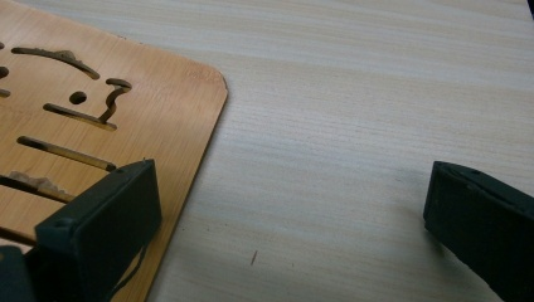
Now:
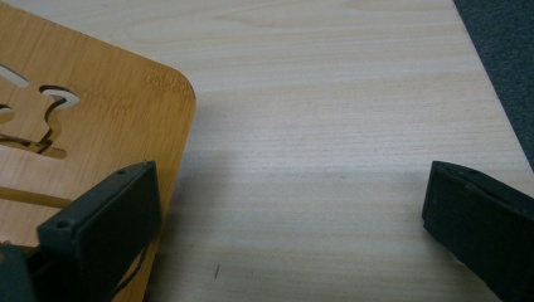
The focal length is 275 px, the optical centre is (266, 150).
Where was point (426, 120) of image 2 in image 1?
[489, 136]
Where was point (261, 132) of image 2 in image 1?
[312, 115]
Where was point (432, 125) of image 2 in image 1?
[496, 142]
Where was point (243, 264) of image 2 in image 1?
[283, 254]
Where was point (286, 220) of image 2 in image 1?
[333, 215]
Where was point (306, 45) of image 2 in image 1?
[368, 29]
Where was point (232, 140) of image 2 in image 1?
[279, 117]
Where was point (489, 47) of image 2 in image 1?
out of view
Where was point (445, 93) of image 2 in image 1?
[512, 111]
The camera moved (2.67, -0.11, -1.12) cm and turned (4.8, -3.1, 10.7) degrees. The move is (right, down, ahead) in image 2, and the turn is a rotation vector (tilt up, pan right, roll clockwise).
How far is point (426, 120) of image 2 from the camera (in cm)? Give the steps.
Match in image 1: (489, 136)
Lens distortion: small
Corrected for the turn = (489, 136) rotated by (-4.8, 3.1, -10.7) degrees = (508, 115)
Shift in x = 508 - 426 = 82 px
Pixels from centre = 508 - 266 = 242 px
Depth = (focal length * move right - pixels from centre * move ahead) / shift = (275 * 2.67 - 242 * (-1.12)) / 82 = (734.25 - (-271.04)) / 82 = 1005.29 / 82 = 12.3 cm
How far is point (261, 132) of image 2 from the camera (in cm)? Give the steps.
Match in image 1: (312, 115)
Lens distortion: small
Corrected for the turn = (312, 115) rotated by (-4.8, 3.1, -10.7) degrees = (322, 129)
Shift in x = 322 - 261 = 61 px
Pixels from centre = 322 - 266 = 56 px
Depth = (focal length * move right - pixels from centre * move ahead) / shift = (275 * 2.67 - 56 * (-1.12)) / 61 = (734.25 - (-62.72)) / 61 = 796.97 / 61 = 13.1 cm
